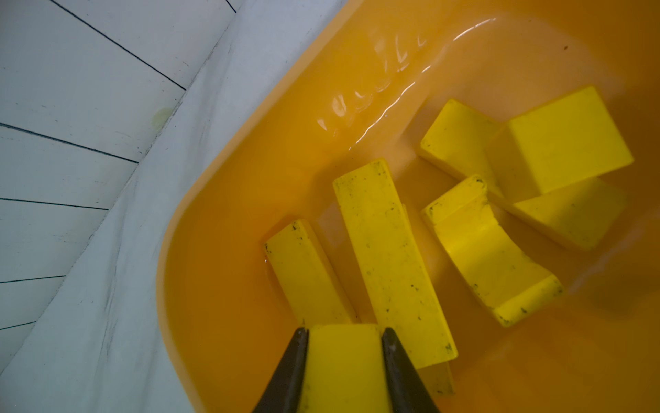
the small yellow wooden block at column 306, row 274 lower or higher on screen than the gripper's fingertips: higher
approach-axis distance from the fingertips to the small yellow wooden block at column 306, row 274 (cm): 3.8
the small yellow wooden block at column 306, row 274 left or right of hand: left
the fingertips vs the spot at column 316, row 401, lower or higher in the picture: higher
